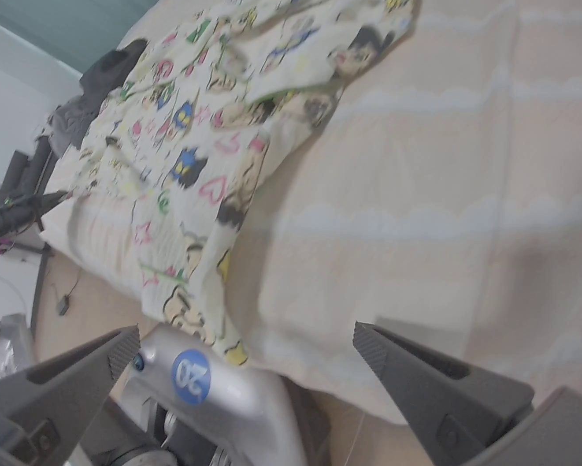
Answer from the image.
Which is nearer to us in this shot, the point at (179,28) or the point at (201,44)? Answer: The point at (201,44).
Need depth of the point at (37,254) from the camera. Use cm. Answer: 149.5 cm.
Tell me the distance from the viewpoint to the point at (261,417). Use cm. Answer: 28.8 cm.
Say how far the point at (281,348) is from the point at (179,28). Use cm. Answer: 57.2 cm.
